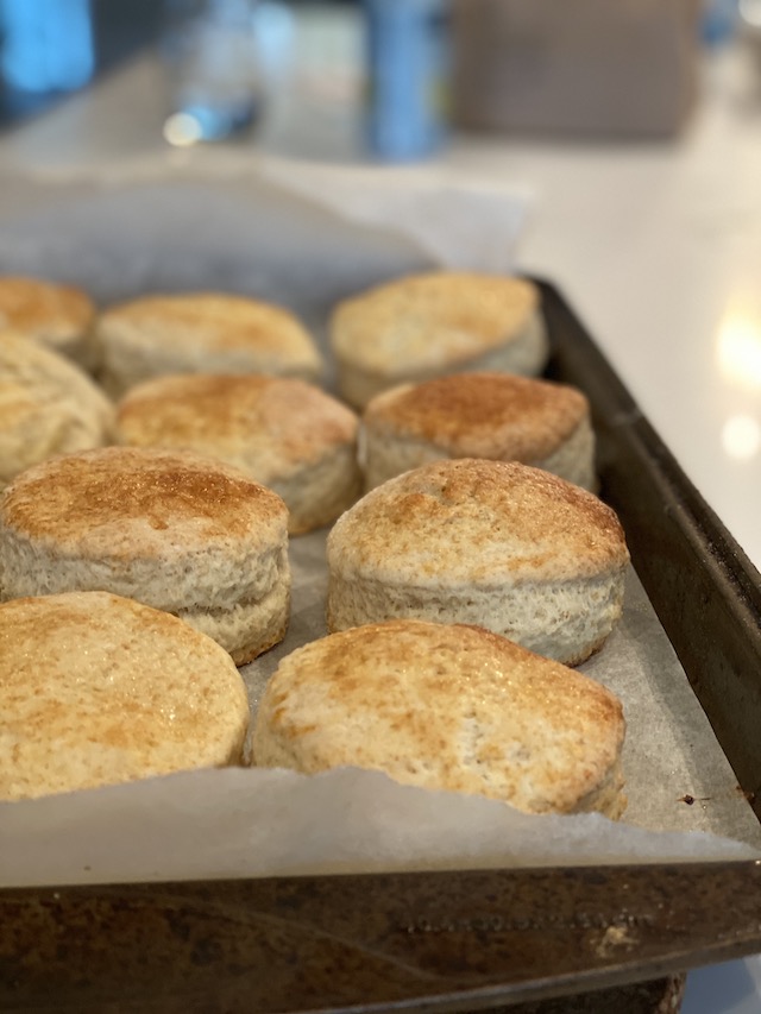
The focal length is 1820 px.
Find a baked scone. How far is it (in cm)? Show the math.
Pixel: (445, 717)
Endpoints: (266, 688), (620, 745)
Size in the image = sqrt((620 - 266)**2 + (745 - 688)**2) = 359 px
True size ~ 6.8 cm
Depth = focal length * true size / size in the image = 1820 * 6.8 / 359 = 34.5 cm
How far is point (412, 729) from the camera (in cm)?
34.1
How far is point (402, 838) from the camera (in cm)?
32.3
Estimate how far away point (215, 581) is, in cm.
40.2
